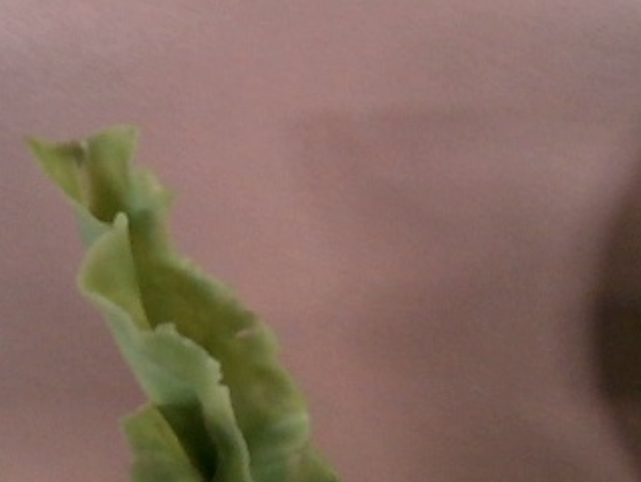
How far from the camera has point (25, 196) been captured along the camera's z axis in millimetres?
253

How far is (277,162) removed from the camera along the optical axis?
0.246 meters

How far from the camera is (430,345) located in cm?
26.0

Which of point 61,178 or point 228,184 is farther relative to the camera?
point 228,184

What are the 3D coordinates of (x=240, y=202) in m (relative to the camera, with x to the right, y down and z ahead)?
(-0.026, -0.012, 0.250)

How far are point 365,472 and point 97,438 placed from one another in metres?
0.096

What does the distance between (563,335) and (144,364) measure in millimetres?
169

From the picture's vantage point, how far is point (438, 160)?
9.59 inches

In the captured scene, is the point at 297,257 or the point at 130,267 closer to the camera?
the point at 130,267

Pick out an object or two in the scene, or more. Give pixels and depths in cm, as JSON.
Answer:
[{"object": "lettuce", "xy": [190, 355], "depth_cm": 12.3}]

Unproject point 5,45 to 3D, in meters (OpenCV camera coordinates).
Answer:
(-0.100, -0.062, 0.240)

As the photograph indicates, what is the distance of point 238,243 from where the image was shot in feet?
0.832

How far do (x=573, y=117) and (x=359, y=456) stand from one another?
0.132m

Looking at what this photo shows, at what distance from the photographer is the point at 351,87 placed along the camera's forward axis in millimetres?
239

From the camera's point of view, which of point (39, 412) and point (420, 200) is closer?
point (420, 200)

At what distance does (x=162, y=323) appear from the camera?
0.438ft

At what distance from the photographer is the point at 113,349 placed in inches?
10.46

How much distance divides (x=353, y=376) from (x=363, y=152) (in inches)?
2.97
